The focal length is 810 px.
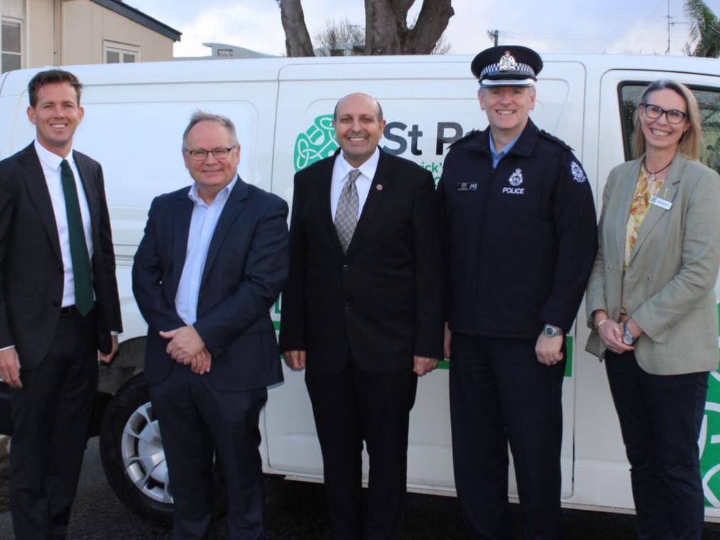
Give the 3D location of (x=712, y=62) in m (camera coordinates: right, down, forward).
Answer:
(1.46, -0.86, 3.37)

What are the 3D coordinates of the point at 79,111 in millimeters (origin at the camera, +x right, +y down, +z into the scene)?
(-1166, -658, 3350)

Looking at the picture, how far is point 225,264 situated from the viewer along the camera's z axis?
3.08 meters

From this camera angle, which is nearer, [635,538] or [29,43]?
[635,538]

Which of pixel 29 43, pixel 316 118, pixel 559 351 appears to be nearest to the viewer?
pixel 559 351

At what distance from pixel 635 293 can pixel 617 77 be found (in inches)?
38.7

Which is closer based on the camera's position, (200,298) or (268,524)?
(200,298)

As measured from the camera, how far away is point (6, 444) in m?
4.94

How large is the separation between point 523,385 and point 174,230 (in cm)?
148

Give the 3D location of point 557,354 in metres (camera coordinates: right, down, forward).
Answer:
(0.74, 0.31, 3.03)

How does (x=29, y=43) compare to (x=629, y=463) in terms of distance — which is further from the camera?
(x=29, y=43)

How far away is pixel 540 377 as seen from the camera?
311cm

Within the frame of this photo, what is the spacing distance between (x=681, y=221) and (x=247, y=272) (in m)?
1.60

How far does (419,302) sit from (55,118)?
5.39 feet

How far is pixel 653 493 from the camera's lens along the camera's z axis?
3140mm

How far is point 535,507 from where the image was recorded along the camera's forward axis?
3.19m

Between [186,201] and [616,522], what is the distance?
2658 mm

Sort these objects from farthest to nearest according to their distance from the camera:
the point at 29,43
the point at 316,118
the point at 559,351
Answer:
the point at 29,43 > the point at 316,118 > the point at 559,351

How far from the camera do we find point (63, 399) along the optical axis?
3390 millimetres

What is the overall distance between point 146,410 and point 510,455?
170 centimetres

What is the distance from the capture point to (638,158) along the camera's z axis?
10.2 ft

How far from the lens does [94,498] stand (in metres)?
4.35

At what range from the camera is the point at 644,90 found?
3397 millimetres
